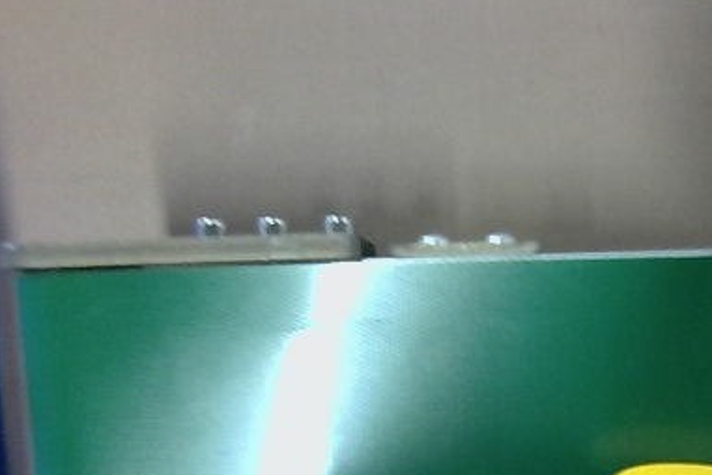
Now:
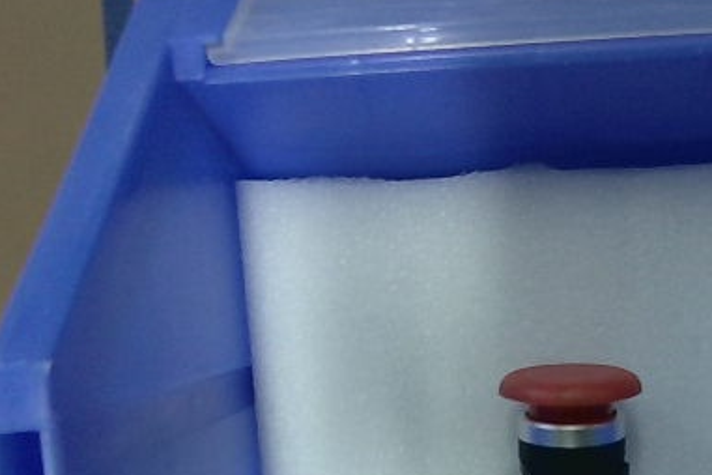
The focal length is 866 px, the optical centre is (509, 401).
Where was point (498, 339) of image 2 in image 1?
out of view
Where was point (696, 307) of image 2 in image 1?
out of view
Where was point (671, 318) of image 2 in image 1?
out of view
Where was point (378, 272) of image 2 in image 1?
out of view
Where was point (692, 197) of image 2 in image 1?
out of view
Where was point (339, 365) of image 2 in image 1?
out of view
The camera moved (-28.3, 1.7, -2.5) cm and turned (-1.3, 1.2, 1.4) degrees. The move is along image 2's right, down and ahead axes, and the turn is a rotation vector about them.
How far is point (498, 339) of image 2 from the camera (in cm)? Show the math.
In image 1: out of view, so can't triangulate
Estimated depth ≈ 25.1 cm
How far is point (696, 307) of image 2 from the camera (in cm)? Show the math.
In image 1: out of view, so can't triangulate
Estimated depth ≈ 25.0 cm
